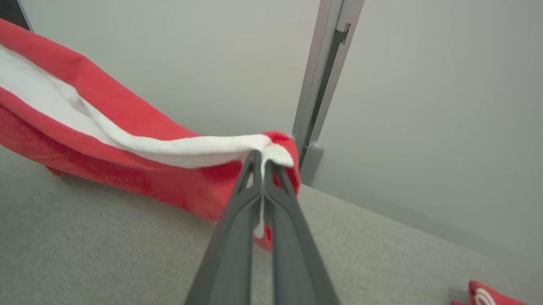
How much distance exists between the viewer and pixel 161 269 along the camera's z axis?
211mm

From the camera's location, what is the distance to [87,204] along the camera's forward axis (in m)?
0.249

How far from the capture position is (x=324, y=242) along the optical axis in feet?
0.870

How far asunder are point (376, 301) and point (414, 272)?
0.062 metres

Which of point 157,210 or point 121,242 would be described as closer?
point 121,242

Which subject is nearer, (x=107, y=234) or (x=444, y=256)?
(x=107, y=234)

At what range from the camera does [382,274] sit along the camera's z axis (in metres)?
0.248

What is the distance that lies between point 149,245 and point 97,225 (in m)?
0.061

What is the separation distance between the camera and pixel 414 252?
270 millimetres

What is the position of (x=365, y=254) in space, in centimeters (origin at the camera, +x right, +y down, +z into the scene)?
(10.2, 11.2, 26.4)

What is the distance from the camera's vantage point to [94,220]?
0.236 metres

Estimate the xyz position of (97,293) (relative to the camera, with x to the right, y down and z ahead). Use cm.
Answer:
(-14.2, 11.5, 18.8)

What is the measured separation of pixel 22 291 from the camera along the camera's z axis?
0.176 m

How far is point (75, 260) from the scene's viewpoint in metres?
0.202

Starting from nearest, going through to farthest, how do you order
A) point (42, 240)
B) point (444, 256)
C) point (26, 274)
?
1. point (26, 274)
2. point (42, 240)
3. point (444, 256)

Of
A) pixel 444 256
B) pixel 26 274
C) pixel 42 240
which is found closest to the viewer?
pixel 26 274

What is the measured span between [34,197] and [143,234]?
0.440 ft

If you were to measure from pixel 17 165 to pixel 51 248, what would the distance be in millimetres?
148

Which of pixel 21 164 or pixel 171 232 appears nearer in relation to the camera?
pixel 171 232

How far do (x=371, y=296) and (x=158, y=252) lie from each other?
20.6 cm

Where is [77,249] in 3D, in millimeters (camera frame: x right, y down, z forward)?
(-178, 89, 210)

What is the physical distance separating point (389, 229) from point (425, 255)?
43 mm

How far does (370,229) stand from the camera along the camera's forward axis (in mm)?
290
